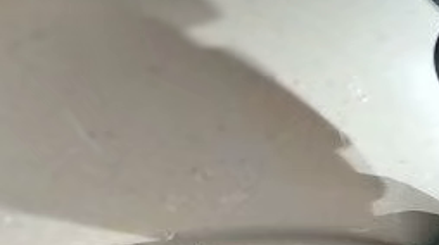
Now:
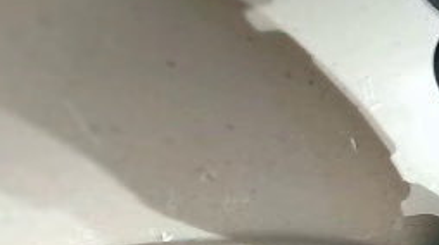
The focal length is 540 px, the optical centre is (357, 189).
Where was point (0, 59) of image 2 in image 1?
out of view
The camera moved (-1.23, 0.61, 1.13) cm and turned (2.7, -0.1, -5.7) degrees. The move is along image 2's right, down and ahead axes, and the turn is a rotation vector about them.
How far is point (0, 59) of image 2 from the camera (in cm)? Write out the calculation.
In image 1: out of view, so can't triangulate
Estimated depth: about 7.8 cm
